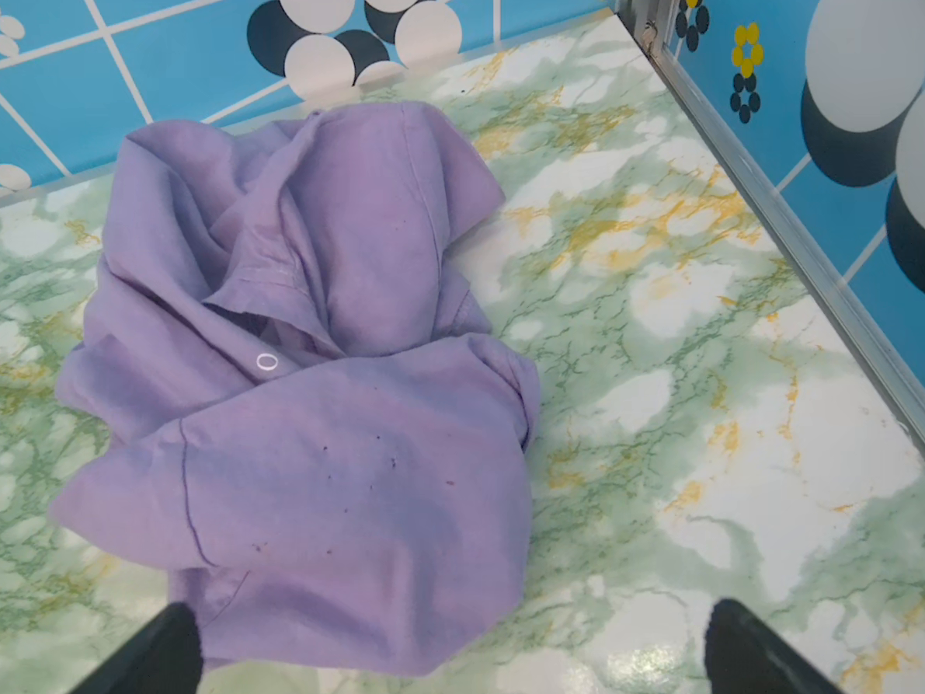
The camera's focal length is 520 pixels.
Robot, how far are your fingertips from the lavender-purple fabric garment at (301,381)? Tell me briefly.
Something like 5.5 inches.
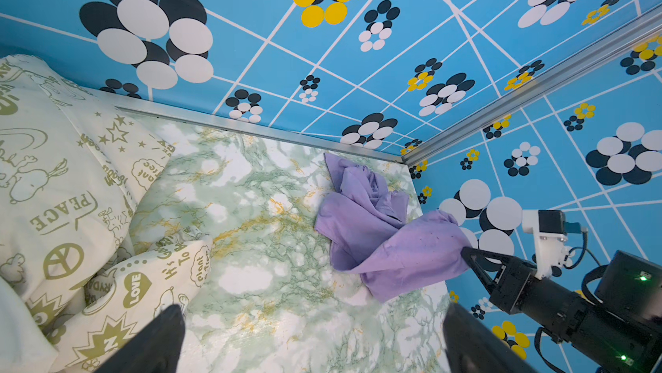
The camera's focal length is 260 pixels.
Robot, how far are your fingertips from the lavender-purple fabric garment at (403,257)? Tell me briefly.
Something like 16.0 inches.
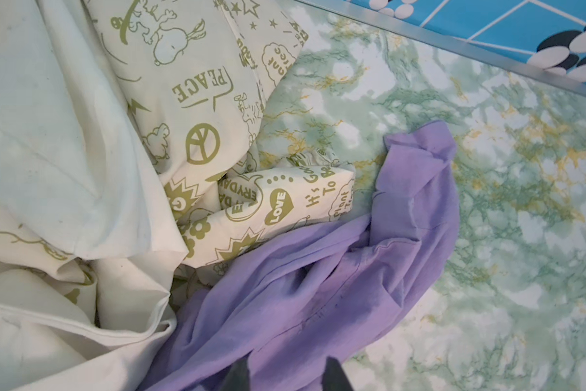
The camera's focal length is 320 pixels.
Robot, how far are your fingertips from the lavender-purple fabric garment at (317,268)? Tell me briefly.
Something like 6.9 inches.
